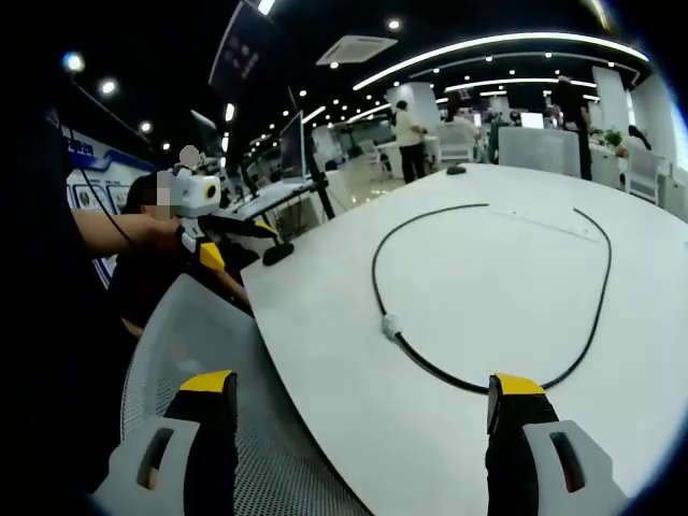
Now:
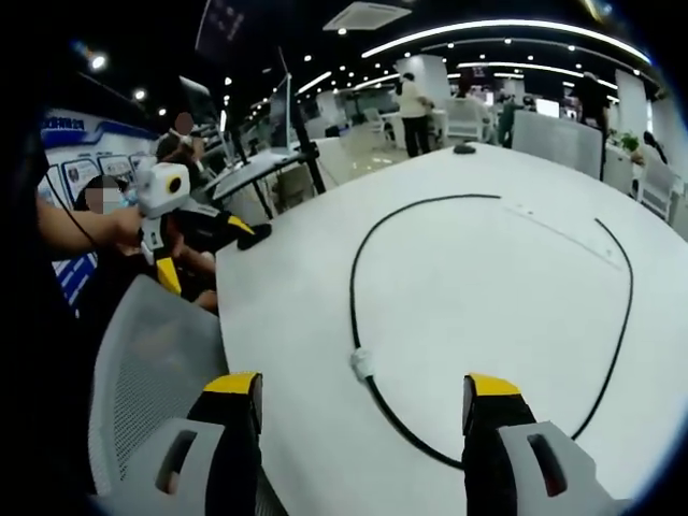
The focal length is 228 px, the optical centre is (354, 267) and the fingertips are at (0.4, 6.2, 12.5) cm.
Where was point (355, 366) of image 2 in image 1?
[385, 329]
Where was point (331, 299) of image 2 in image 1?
[357, 291]
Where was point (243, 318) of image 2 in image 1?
[276, 316]
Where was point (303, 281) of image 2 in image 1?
[327, 283]
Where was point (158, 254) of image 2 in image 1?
[201, 240]
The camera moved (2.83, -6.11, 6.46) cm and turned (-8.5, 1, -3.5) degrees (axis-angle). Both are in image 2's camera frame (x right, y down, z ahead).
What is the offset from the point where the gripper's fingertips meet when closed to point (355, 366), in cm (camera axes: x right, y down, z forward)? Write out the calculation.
Same point in image 1: (385, 329)
Lens distortion: small
Without the rotation = (385, 329) rotated by (8.5, -1, 3.5) degrees = (377, 295)
Shift in y = 295 - 366 = -71 px
Pixels from centre = 295 - 267 = 28 px
Depth = (focal length × move down - pixels from centre × move ahead) / shift = (228 × (-6.11) - 28 × 6.46) / (-71) = (-1393.08 - 180.88) / (-71) = -1573.96 / (-71) = 22.2 cm
Right of the camera ≈ 0.1 cm
Down from the camera ≈ 10.2 cm
Offset = (right, down, depth) - fingertips = (0.1, 10.2, 22.2) - (0.4, 6.2, 12.5) = (-0.3, 4.0, 9.7) cm
Between the fingers? no
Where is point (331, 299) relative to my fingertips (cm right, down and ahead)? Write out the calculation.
Same point in image 1: (357, 291)
Lens distortion: small
Without the rotation = (357, 291) rotated by (8.5, -1, 3.5) degrees = (353, 257)
Shift in y = 257 - 299 = -42 px
Pixels from centre = 257 - 267 = -10 px
Depth = (focal length × move down - pixels from centre × move ahead) / shift = (228 × (-6.11) - (-10) × 6.46) / (-42) = (-1393.08 - (-64.6)) / (-42) = -1328.48 / (-42) = 31.6 cm
Right of the camera = (x - centre x) × depth / focal length = (331 - 354) × 31.6 / 228 = -3.2 cm
Down from the camera = (y - centre y) × depth / focal length = (299 - 267) × 31.6 / 228 = 4.4 cm
Offset = (right, down, depth) - fingertips = (-3.2, 4.4, 31.6) - (0.4, 6.2, 12.5) = (-3.6, -1.8, 19.1) cm
Between the fingers? no
